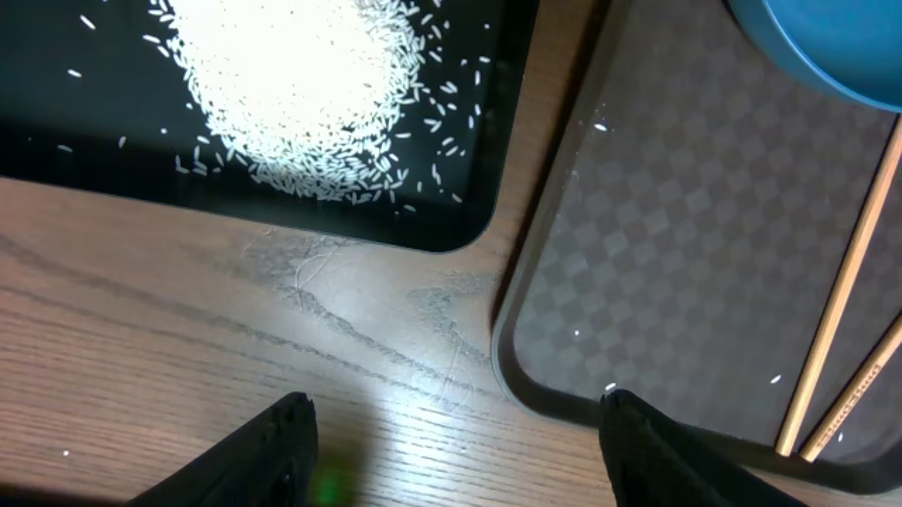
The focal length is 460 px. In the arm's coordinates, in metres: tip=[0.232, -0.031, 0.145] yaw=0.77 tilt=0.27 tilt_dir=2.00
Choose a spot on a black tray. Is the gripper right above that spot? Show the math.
Black tray: at (61, 110)
Going straight down, the gripper lands at: (426, 257)
Offset right in the picture: about -0.175 m
Offset up in the picture: about 0.074 m
Picture right, in the arm's axes = (cos(yaw), sin(yaw)) = (cos(0.77), sin(0.77)) = (0.718, 0.696)
Picture up, in the arm's axes = (-sin(yaw), cos(yaw)) = (-0.696, 0.718)
Move = offset right * picture right + offset up * picture up = -0.175 * (0.718, 0.696) + 0.074 * (-0.696, 0.718) = (-0.177, -0.069) m
New position = tip + move = (0.232, -0.031) + (-0.177, -0.069) = (0.055, -0.100) m
Distance to move = sqrt((-0.177)^2 + (-0.069)^2) = 0.190 m
Lined up (within 0.02 m)? 0.190 >= 0.02, so no
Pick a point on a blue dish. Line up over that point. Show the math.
Blue dish: at (832, 40)
Going straight down, the gripper lands at: (426, 257)
Offset right in the picture: about 0.208 m
Offset up in the picture: about 0.114 m
Picture right, in the arm's axes = (cos(yaw), sin(yaw)) = (cos(0.77), sin(0.77)) = (0.718, 0.696)
Picture up, in the arm's axes = (-sin(yaw), cos(yaw)) = (-0.696, 0.718)
Move = offset right * picture right + offset up * picture up = 0.208 * (0.718, 0.696) + 0.114 * (-0.696, 0.718) = (0.070, 0.227) m
New position = tip + move = (0.232, -0.031) + (0.070, 0.227) = (0.302, 0.196) m
Distance to move = sqrt(0.070^2 + 0.227^2) = 0.238 m
Already lined up (within 0.02 m)? 0.238 >= 0.02, so no
